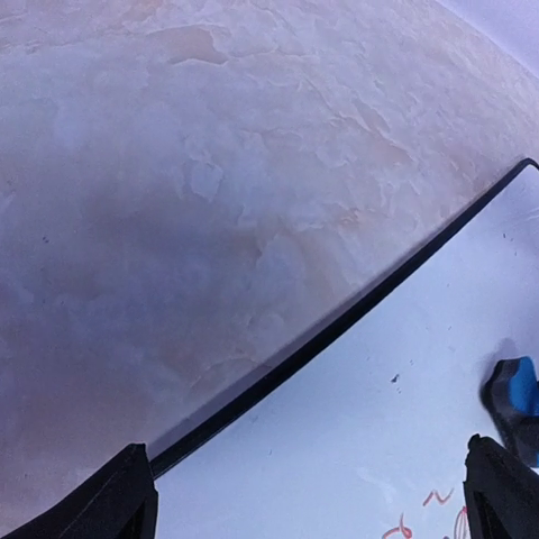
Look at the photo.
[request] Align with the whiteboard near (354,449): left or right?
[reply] right
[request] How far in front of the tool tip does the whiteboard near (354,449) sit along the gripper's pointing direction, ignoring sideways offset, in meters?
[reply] 0.051
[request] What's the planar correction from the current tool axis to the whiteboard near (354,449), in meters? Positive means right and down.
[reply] (0.022, 0.058)
